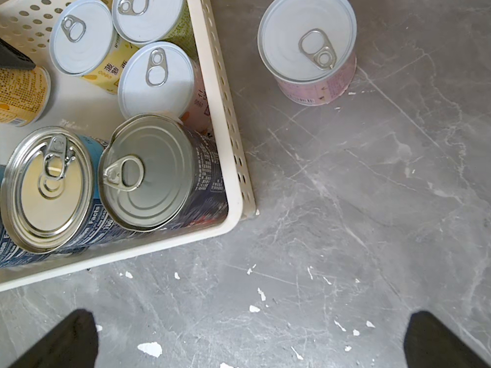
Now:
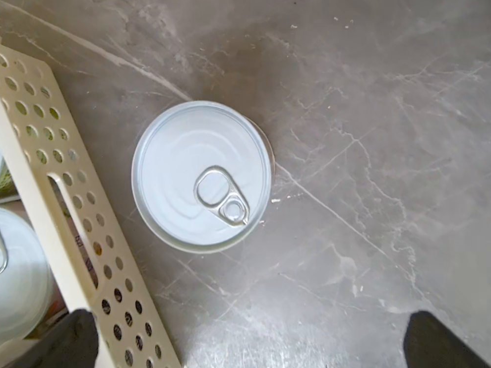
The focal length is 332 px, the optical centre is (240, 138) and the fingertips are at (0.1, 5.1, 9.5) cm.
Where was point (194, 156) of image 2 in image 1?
[303, 21]
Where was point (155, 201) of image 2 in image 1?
[271, 50]
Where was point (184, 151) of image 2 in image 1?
[297, 17]
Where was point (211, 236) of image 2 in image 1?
[305, 75]
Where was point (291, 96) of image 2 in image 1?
[377, 17]
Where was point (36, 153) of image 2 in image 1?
[205, 5]
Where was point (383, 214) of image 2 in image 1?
[441, 114]
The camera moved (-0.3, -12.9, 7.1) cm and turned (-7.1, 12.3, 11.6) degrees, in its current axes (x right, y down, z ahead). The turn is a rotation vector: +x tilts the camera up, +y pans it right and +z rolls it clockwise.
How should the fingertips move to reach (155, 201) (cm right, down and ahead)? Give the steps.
Same point in image 1: (271, 50)
Lens distortion: small
With the camera's turn undone = (271, 50) rotated by (7.1, -12.3, -11.6) degrees = (176, 6)
Shift in y = 6 - 201 = -195 px
Pixels from centre = 6 - 138 = -132 px
Depth = (focal length * move down - pixels from centre * move ahead) / shift = (332 * (-12.9) - (-132) * 7.1) / (-195) = (-4282.8 - (-937.2)) / (-195) = -3345.6 / (-195) = 17.2 cm
Right of the camera ~ -4.4 cm
Down from the camera ~ 3.0 cm
Offset = (right, down, depth) - fingertips = (-4.4, 3.0, 17.2) - (0.1, 5.1, 9.5) = (-4.5, -2.1, 7.7) cm
Would the fingertips close on that exact spot? no
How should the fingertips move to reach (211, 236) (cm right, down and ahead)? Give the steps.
Same point in image 1: (305, 75)
Lens distortion: small
With the camera's turn undone = (305, 75) rotated by (7.1, -12.3, -11.6) degrees = (216, 28)
Shift in y = 28 - 236 = -208 px
Pixels from centre = 28 - 138 = -110 px
Depth = (focal length * move down - pixels from centre * move ahead) / shift = (332 * (-12.9) - (-110) * 7.1) / (-208) = (-4282.8 - (-781)) / (-208) = -3501.8 / (-208) = 16.8 cm
Right of the camera ~ -1.5 cm
Down from the camera ~ 4.6 cm
Offset = (right, down, depth) - fingertips = (-1.5, 4.6, 16.8) - (0.1, 5.1, 9.5) = (-1.6, -0.5, 7.3) cm
Would the fingertips close on that exact spot? no
